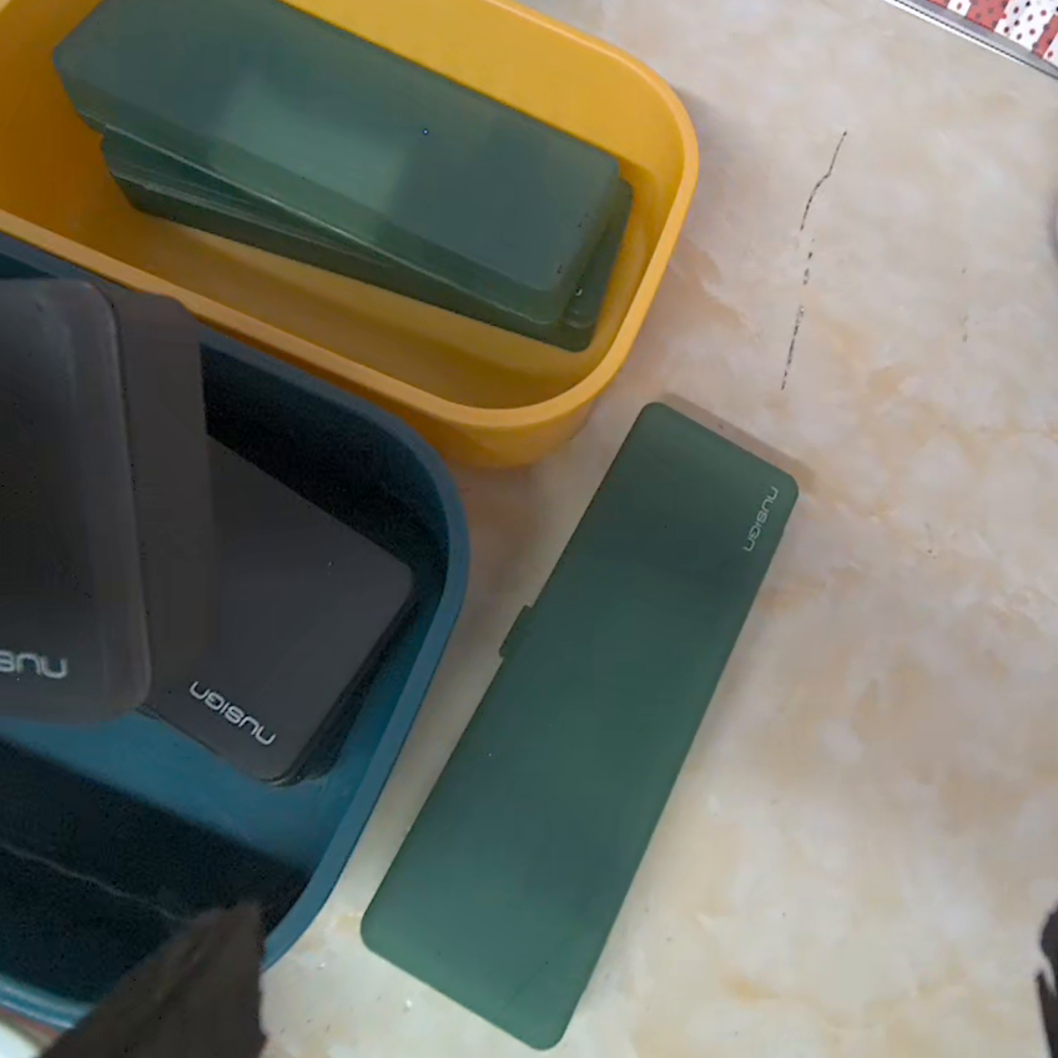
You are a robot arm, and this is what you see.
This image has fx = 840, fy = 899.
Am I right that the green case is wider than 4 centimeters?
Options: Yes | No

Yes

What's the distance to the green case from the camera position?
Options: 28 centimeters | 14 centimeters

28 centimeters

